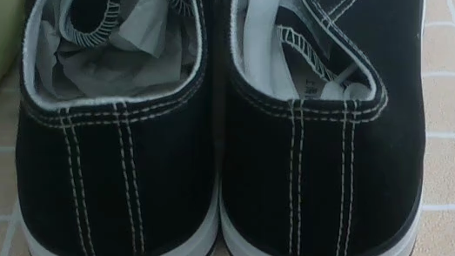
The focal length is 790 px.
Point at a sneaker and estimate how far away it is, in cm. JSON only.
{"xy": [347, 108], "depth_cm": 20.8}
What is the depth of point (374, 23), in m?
0.236
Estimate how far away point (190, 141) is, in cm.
23.1
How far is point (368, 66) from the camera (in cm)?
22.2
